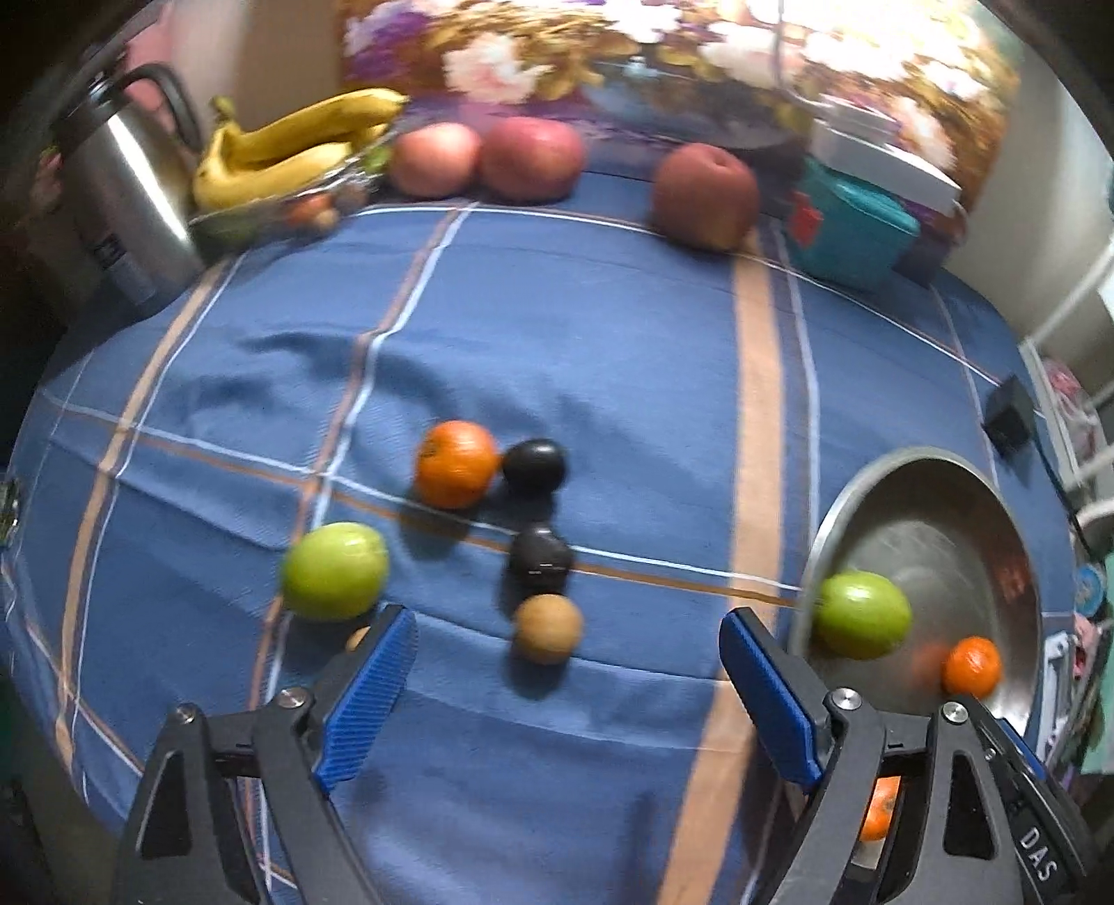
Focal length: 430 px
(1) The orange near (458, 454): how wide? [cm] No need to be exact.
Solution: 3 centimeters
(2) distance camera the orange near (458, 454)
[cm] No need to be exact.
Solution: 17 centimeters
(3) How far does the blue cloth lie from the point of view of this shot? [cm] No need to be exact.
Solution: 19 centimeters
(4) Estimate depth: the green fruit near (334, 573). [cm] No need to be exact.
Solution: 14 centimeters
